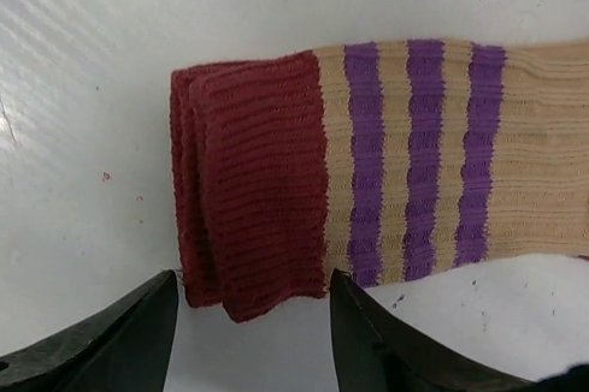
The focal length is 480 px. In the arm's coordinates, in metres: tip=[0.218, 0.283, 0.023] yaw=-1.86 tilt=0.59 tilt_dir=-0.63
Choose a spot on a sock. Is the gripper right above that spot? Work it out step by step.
Sock: pixel (412, 159)
Going straight down, the gripper lands at: (251, 284)
Offset right in the image: about 0.054 m
Offset up in the image: about 0.037 m
Image right, in the arm's axes = (cos(yaw), sin(yaw)) = (cos(-1.86), sin(-1.86)) = (-0.285, -0.958)
Image up, in the arm's axes = (-sin(yaw), cos(yaw)) = (0.958, -0.285)
Move = offset right * image right + offset up * image up = 0.054 * (-0.285, -0.958) + 0.037 * (0.958, -0.285) = (0.020, -0.062) m
Goal = tip + move = (0.218, 0.283) + (0.020, -0.062) = (0.238, 0.221) m
Distance to move = sqrt(0.020^2 + (-0.062)^2) = 0.065 m
Lined up (within 0.02 m)? 0.065 >= 0.02, so no
